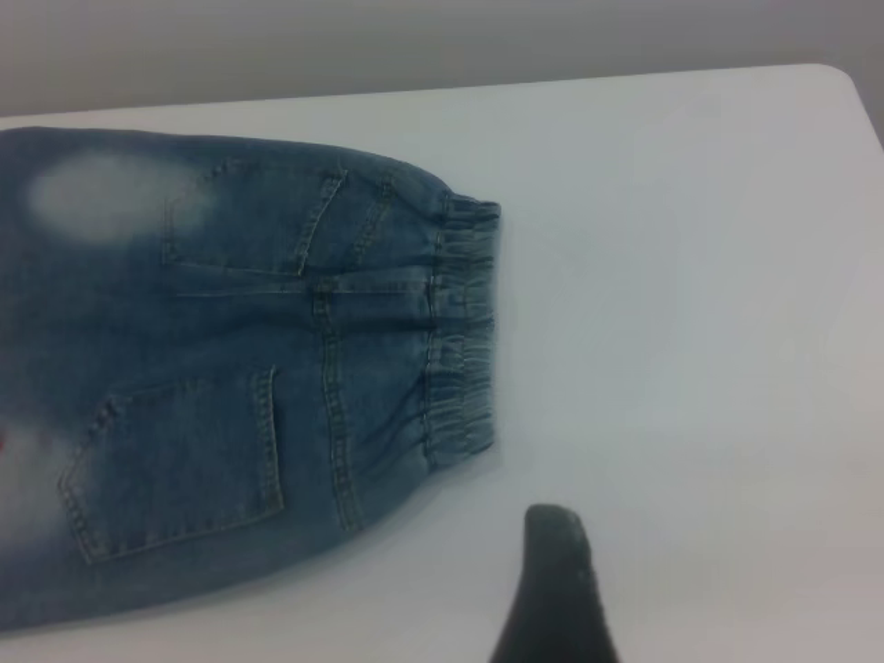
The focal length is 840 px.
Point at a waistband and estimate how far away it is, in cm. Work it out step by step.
Position in the image: (462, 332)
Edges: (434, 329), (492, 331)
Size in pixels = sqrt((492 - 434)**2 + (331 - 329)**2) = 58 px
Physical size ~ 3.7 cm
Depth = focal length * physical size / size in pixels = 840 * 3.7 / 58 = 53.6 cm
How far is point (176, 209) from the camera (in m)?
0.667
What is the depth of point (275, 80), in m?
0.784
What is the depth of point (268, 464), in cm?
49.4
